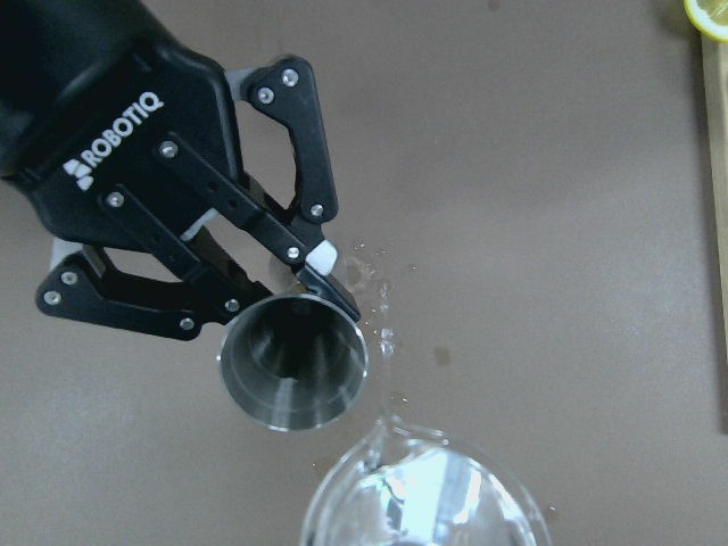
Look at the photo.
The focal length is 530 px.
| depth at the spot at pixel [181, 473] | 38.8 cm |
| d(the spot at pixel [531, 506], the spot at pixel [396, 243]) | 21.9 cm |
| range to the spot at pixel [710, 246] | 35.6 cm |
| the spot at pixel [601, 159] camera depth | 35.0 cm |
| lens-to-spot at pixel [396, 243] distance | 36.1 cm |
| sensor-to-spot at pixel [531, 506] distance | 38.7 cm |
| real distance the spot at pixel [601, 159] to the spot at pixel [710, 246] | 9.6 cm |
